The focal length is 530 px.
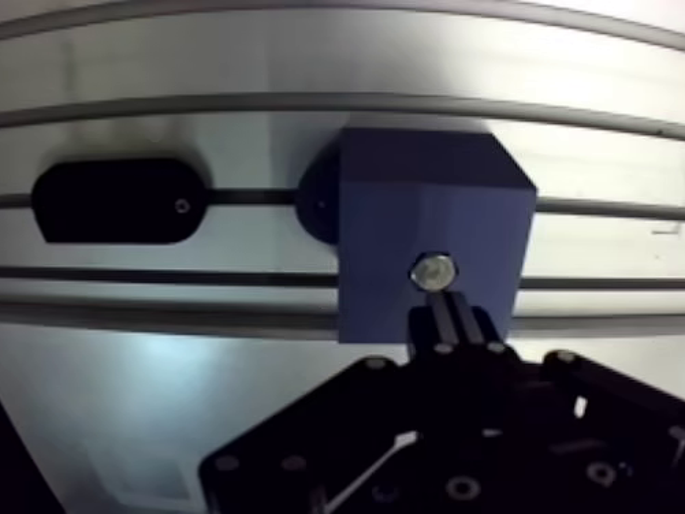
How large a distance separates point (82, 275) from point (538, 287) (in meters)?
0.274

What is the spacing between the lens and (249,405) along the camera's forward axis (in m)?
0.326

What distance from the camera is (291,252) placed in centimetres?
28.2

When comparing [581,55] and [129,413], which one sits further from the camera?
[129,413]

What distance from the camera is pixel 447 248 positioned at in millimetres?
200

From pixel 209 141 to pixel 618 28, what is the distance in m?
0.215

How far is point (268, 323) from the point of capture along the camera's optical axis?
0.302 meters

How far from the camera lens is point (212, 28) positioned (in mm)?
221

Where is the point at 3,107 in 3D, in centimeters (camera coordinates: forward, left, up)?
(23.5, 18.6, 8.2)

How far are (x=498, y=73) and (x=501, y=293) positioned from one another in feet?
0.343

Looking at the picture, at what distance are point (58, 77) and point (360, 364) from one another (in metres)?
0.216

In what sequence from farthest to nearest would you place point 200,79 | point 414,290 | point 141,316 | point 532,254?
point 141,316 → point 532,254 → point 200,79 → point 414,290

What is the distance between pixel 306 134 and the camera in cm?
24.9

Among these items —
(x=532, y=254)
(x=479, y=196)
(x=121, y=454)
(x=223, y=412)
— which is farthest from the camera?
(x=121, y=454)

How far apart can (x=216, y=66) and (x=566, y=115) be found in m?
0.175

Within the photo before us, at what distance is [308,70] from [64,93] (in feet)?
0.417

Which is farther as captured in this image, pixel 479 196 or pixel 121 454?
pixel 121 454

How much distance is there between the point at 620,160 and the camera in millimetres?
250

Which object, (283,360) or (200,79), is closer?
(200,79)

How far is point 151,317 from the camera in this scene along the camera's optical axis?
0.301m

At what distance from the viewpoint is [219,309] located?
11.93 inches

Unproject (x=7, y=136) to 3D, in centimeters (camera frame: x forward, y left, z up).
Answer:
(24.5, 18.8, 6.8)

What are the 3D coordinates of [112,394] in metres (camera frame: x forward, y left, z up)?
(0.325, 0.157, -0.093)
